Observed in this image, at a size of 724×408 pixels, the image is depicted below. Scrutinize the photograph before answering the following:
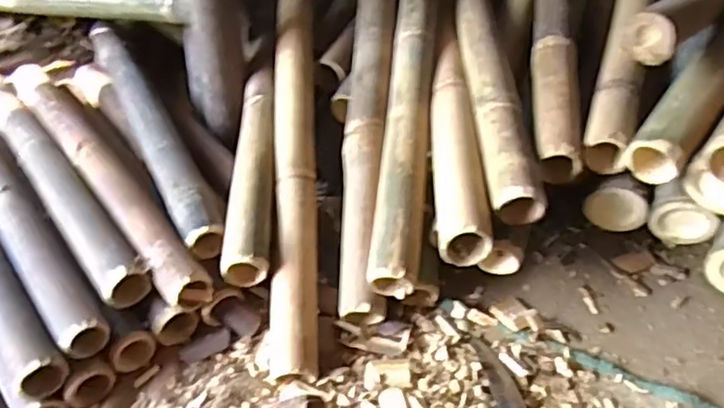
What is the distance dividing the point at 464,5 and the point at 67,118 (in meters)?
0.643

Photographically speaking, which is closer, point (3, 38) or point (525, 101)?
point (525, 101)

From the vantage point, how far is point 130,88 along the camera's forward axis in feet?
3.336

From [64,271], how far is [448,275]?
490 millimetres

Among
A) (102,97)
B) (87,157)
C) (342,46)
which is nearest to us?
(87,157)

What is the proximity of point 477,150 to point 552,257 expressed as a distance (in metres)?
0.192

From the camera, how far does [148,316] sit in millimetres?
762

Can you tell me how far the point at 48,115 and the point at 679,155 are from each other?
90.2cm

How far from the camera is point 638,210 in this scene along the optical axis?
74.8 cm

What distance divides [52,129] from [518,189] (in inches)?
28.19

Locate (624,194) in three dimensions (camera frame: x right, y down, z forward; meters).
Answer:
(0.314, -0.011, 0.744)

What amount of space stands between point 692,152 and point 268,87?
23.10 inches

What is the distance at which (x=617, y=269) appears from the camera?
814 millimetres

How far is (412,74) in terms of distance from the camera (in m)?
0.862

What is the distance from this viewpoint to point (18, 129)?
3.255 feet

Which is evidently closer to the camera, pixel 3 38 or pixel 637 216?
pixel 637 216

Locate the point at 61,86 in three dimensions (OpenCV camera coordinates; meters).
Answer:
(-0.547, -0.215, 1.142)

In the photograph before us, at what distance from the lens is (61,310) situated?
730 mm

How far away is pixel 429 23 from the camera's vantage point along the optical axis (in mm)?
927

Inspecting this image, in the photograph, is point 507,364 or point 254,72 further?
point 254,72

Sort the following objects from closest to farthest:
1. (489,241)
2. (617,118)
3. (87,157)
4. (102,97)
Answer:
(489,241) < (617,118) < (87,157) < (102,97)

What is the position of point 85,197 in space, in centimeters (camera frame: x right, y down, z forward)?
(-38.3, -0.9, 86.8)

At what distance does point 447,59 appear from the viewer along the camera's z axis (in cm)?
90.3
